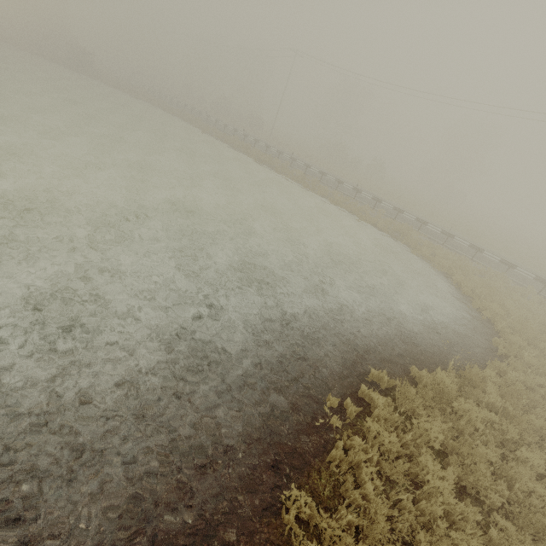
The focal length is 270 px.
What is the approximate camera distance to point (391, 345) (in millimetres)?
8078

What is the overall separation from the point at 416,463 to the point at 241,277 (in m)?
6.23

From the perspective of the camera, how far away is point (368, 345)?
7746 millimetres

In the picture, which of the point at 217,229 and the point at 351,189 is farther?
the point at 351,189

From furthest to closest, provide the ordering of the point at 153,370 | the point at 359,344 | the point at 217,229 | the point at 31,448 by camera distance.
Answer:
the point at 217,229
the point at 359,344
the point at 153,370
the point at 31,448

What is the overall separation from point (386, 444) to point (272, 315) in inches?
153

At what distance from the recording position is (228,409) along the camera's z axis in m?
4.89

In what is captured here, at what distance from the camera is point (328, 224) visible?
17.2 metres

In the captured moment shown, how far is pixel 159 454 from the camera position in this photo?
4.02 metres

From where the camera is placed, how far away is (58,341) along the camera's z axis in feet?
16.7

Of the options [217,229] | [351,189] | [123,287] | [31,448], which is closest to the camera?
[31,448]

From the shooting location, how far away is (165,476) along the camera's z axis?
12.5 feet

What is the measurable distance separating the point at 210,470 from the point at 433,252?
1832 cm

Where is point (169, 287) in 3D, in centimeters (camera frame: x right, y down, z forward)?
(-279, 38, 736)

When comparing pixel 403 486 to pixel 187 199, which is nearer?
pixel 403 486

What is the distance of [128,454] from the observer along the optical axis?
391 cm

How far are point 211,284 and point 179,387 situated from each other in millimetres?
3482

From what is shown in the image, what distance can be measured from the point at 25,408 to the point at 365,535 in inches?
206

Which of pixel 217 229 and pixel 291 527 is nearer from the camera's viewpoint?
pixel 291 527
